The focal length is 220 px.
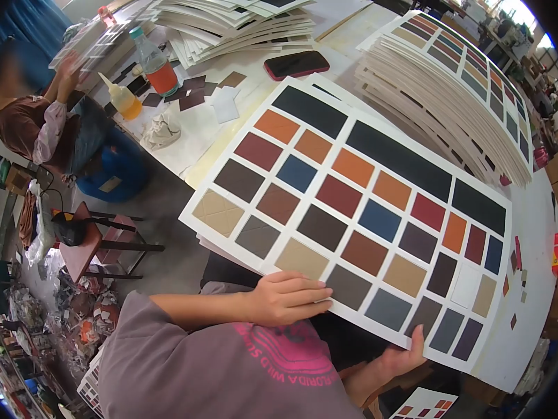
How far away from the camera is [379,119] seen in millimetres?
382

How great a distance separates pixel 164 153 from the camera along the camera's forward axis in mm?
426

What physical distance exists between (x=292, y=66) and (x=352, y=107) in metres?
0.383

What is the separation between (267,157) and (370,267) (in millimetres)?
239

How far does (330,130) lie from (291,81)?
13.9 cm

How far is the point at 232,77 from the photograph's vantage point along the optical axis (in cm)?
47.4

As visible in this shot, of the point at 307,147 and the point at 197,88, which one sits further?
the point at 197,88

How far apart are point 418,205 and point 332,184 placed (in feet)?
0.544

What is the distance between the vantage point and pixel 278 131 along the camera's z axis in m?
0.355

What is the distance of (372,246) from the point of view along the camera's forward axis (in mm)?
312

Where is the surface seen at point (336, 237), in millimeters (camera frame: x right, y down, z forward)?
(88, 43, 319)

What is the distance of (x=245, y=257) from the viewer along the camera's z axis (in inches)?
12.12

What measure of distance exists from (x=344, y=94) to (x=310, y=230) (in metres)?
0.301

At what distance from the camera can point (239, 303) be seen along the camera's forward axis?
11.94 inches

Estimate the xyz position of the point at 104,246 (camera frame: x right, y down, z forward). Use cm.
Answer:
(-111.6, 24.4, 102.8)

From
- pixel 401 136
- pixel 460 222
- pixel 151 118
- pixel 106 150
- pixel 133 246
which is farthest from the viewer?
pixel 133 246

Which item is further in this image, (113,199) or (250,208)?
(113,199)

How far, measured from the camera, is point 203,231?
312 millimetres

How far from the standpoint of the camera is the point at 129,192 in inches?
42.59

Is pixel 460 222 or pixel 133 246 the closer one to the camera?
pixel 460 222

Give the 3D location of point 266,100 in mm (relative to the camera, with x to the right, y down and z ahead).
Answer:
(-21, -206, 371)

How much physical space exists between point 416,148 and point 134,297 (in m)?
0.589

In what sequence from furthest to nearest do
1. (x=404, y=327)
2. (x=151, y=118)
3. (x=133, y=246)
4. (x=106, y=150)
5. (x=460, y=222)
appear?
(x=133, y=246) → (x=106, y=150) → (x=151, y=118) → (x=460, y=222) → (x=404, y=327)
